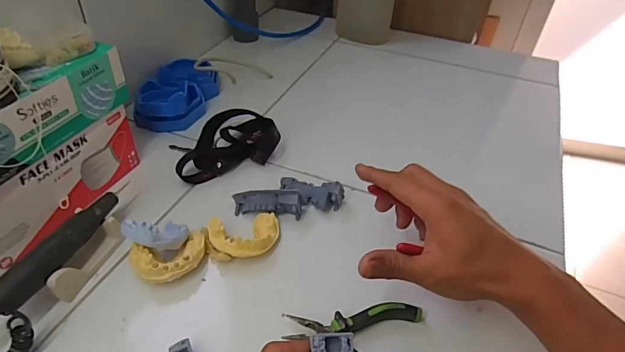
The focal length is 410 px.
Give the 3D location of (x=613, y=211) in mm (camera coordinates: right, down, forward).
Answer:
(1200, 148, 1721)

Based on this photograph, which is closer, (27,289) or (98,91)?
(27,289)

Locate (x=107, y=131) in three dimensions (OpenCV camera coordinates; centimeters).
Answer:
(-22.4, -4.8, 43.7)

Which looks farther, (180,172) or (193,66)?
(193,66)

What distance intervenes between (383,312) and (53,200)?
0.334 m

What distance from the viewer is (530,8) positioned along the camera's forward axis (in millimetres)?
1439

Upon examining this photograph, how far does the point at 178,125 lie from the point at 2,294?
0.318m

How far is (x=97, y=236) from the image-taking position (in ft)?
1.292

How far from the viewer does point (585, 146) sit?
1.848 m

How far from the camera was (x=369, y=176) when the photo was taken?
0.399 m

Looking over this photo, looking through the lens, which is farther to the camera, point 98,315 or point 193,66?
point 193,66

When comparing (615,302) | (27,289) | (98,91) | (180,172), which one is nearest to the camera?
(27,289)

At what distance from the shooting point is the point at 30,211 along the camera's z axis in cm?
37.2

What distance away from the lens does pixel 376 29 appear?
31.30 inches

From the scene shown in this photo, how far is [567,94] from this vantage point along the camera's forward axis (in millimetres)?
1913

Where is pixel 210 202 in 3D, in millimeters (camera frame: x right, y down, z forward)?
(-117, 31, 457)

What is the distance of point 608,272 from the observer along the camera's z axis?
4.816 feet

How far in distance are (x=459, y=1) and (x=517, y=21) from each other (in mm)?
828

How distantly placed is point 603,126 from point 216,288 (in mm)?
2065

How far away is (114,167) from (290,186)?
7.98 inches

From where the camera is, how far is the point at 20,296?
1.009 feet

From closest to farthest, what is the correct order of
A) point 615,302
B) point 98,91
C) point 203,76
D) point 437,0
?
1. point 98,91
2. point 203,76
3. point 437,0
4. point 615,302

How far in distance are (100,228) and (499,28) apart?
57.71 inches
